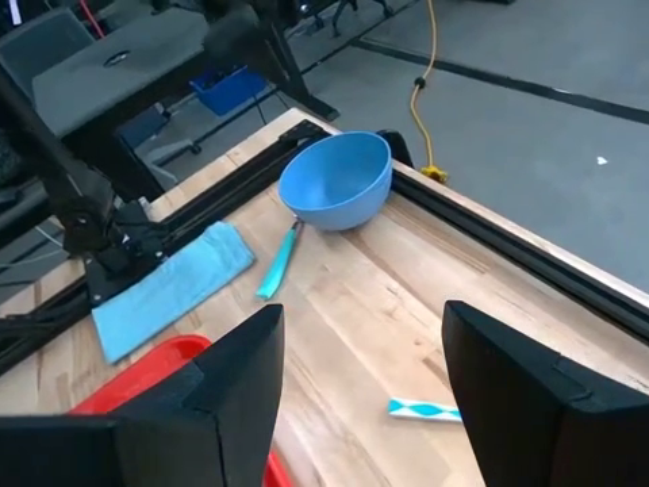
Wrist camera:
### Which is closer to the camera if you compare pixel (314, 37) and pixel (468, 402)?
Pixel (468, 402).

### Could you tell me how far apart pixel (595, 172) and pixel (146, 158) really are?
248 centimeters.

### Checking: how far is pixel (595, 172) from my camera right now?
161 centimeters.

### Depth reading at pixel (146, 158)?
282 centimeters.

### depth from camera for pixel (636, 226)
140 centimeters.

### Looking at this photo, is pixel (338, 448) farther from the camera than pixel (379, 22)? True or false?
False.

